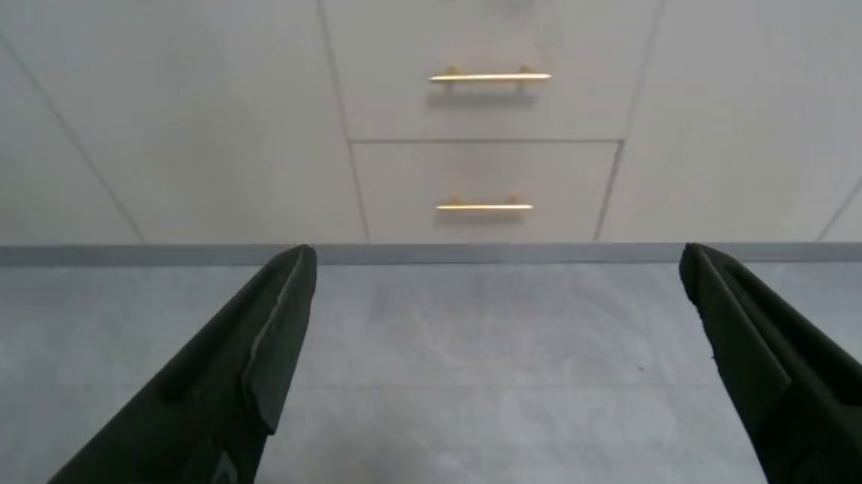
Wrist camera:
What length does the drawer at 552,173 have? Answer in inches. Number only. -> 16.1
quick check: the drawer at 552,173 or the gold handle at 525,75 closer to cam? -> gold handle
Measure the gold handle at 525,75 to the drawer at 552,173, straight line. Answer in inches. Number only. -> 7.5
